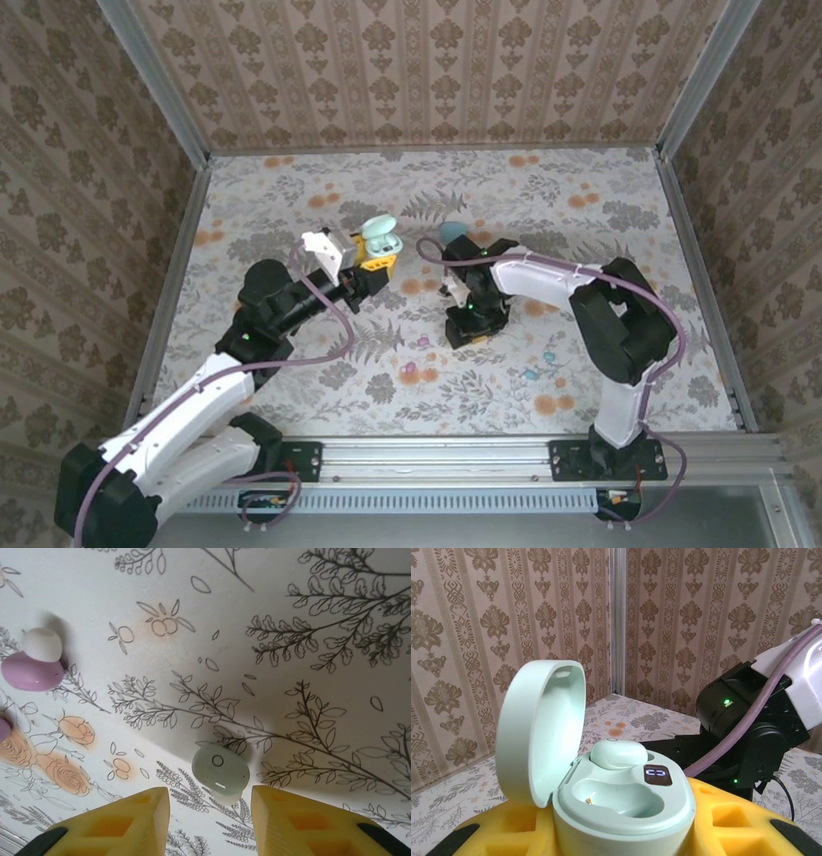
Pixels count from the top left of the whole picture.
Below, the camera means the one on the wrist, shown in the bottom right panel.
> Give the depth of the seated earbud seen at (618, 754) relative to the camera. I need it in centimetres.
8.6 cm
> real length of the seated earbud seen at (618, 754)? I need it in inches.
0.8 in
